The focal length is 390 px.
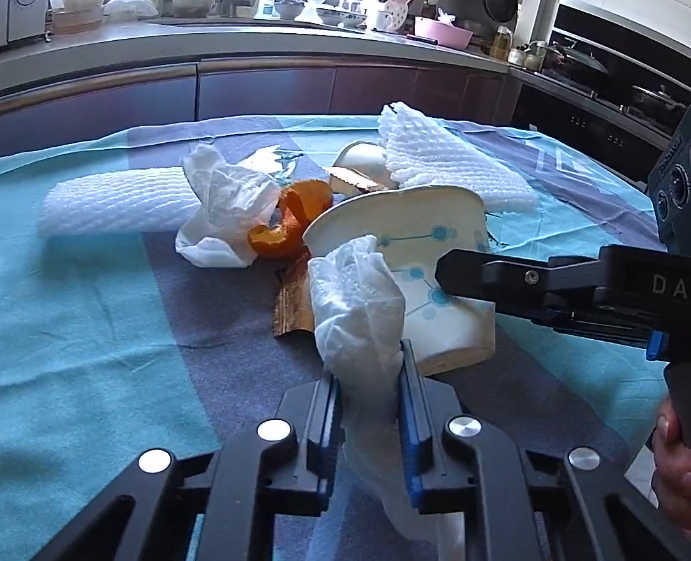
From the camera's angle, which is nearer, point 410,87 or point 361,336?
point 361,336

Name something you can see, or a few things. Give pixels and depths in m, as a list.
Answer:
- white paper cup (427, 250): 0.147 m
- crumpled white tissue (360, 298): 0.104 m
- gold wrapper (293, 301): 0.184 m

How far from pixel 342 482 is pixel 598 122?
1.554 metres

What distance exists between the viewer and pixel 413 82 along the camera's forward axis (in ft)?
3.218

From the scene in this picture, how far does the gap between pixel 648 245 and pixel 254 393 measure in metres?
0.428

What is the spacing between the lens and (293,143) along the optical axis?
1.184ft

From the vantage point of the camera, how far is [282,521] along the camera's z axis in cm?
11.2

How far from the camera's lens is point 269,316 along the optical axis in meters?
0.185

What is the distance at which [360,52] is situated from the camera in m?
0.789

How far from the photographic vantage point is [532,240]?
0.964ft

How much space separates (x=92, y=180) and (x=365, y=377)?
0.223 m

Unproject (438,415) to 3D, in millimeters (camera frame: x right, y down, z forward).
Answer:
(21, 32, 85)

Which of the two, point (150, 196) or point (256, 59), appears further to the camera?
point (256, 59)

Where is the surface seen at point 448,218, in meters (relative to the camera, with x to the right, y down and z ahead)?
(0.041, -0.025, 0.152)

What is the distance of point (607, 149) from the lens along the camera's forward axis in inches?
46.30

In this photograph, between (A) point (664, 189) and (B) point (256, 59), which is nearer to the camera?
(A) point (664, 189)

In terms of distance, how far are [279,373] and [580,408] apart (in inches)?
5.81

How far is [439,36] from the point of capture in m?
1.222
